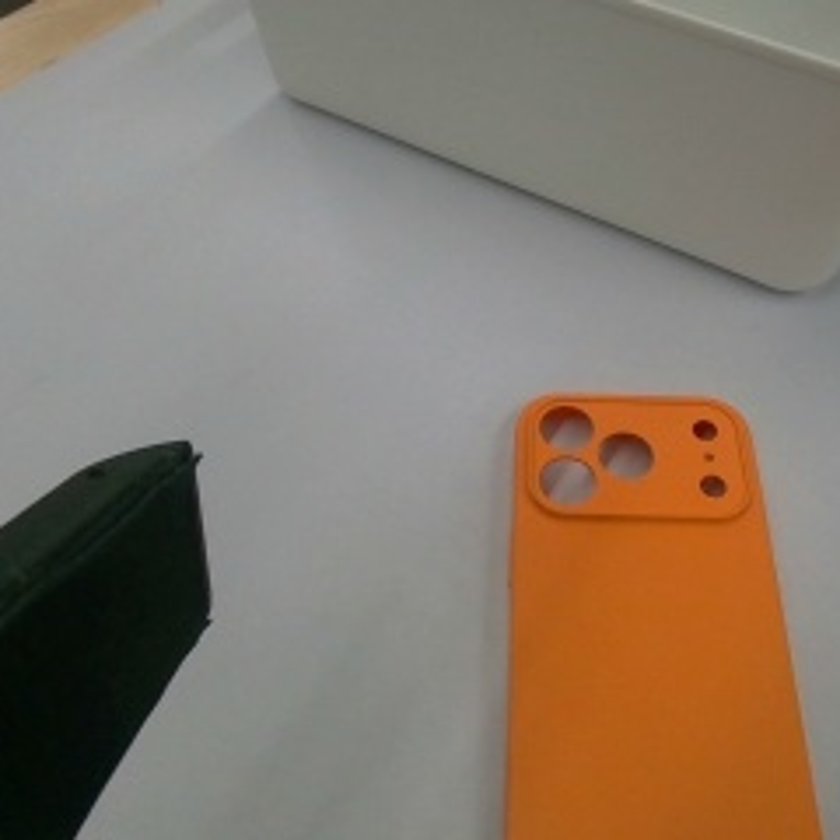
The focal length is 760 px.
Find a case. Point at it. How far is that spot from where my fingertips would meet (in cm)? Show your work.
Where the fingertips would meet: at (558, 470), depth: about 11.4 cm
Case: at (652, 614), depth: about 21.1 cm
Forward = object depth - fingertip depth = 21.1 - 11.4 = 9.7 cm
Right of the fingertips: about 3.4 cm
Down from the fingertips: about 4.6 cm
Total distance = sqrt(forward^2 + right^2 + down^2) = sqrt(9.7^2 + 3.4^2 + 4.6^2) = 11.3 cm
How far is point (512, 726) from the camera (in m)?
0.20
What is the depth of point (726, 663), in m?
0.20
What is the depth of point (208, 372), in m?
0.27
